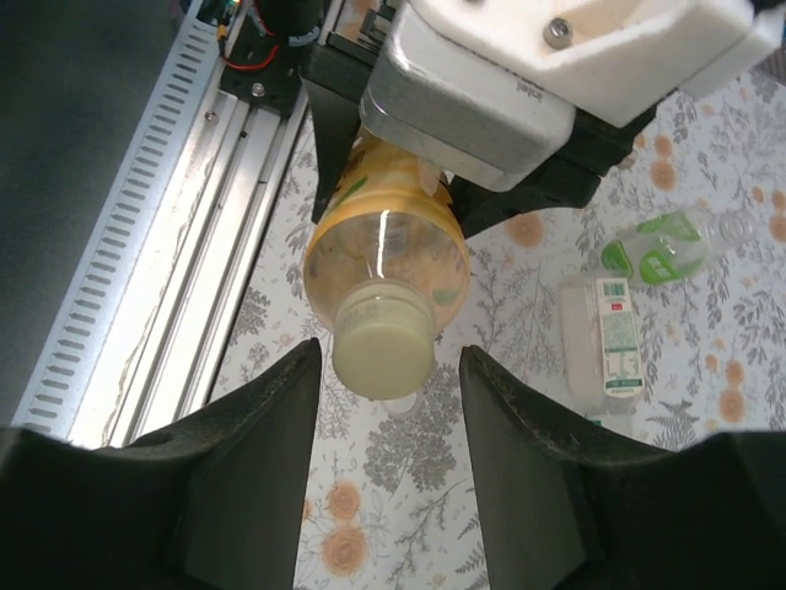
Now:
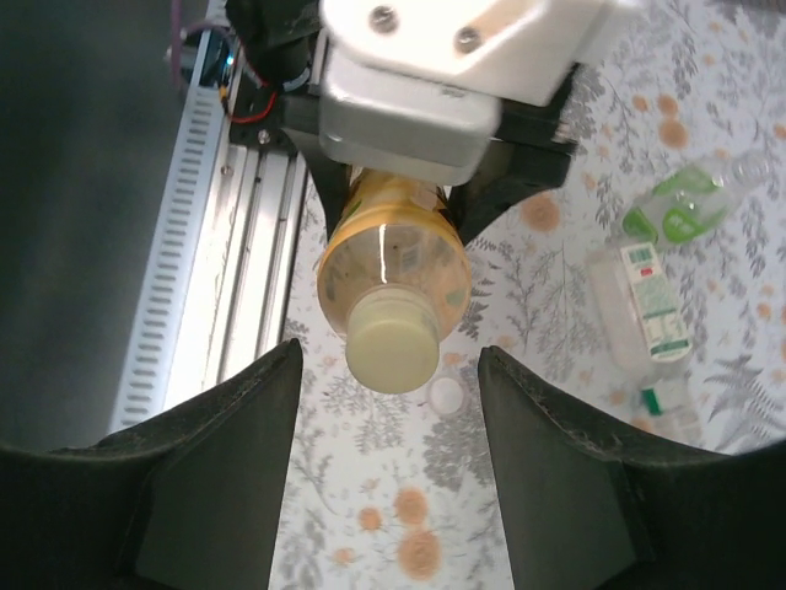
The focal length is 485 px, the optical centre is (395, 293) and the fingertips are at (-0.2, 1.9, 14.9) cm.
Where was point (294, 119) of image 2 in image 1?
[319, 72]
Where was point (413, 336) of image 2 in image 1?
[414, 345]
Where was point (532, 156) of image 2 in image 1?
[563, 170]
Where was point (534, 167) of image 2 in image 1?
[563, 183]
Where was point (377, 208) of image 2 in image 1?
[388, 191]
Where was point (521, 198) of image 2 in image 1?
[531, 209]
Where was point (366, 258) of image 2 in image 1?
[367, 245]
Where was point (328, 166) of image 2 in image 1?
[338, 133]
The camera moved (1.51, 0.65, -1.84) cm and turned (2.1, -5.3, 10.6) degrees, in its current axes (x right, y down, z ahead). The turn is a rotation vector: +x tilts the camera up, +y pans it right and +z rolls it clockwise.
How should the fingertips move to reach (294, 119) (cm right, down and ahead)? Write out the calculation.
Same point in image 1: (319, 72)
Lens distortion: small
Without the rotation = (319, 72) rotated by (-2.1, 5.3, -10.6) degrees = (329, 109)
Parallax in x = 329 - 294 = 35 px
Pixels from centre = 329 - 395 = -66 px
Depth = (focal length × move right - pixels from centre × move ahead) / parallax = (485 × 1.51 - (-66) × (-1.84)) / 35 = (732.35 - 121.44) / 35 = 610.91 / 35 = 17.5 cm
Right of the camera = (x - centre x) × depth / focal length = (294 - 395) × 17.5 / 485 = -3.6 cm
Down from the camera = (y - centre y) × depth / focal length = (119 - 293) × 17.5 / 485 = -6.3 cm
Offset = (right, down, depth) - fingertips = (-3.6, -6.3, 17.5) - (-0.2, 1.9, 14.9) = (-3.4, -8.2, 2.6) cm
If I closed now, would that point be between the fingertips? no
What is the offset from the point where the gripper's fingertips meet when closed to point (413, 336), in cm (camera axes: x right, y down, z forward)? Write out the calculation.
Same point in image 1: (414, 345)
Lens distortion: small
Without the rotation = (414, 345) rotated by (-2.1, 5.3, -10.6) degrees = (470, 355)
Parallax in x = 470 - 413 = 57 px
Pixels from centre = 470 - 395 = 75 px
Depth = (focal length × move right - pixels from centre × move ahead) / parallax = (485 × 1.51 - 75 × (-1.84)) / 57 = (732.35 - (-138)) / 57 = 870.35 / 57 = 15.3 cm
Right of the camera = (x - centre x) × depth / focal length = (413 - 395) × 15.3 / 485 = 0.6 cm
Down from the camera = (y - centre y) × depth / focal length = (336 - 293) × 15.3 / 485 = 1.4 cm
Offset = (right, down, depth) - fingertips = (0.6, 1.4, 15.3) - (-0.2, 1.9, 14.9) = (0.8, -0.5, 0.4) cm
If I closed now, would that point be between the fingertips? maybe
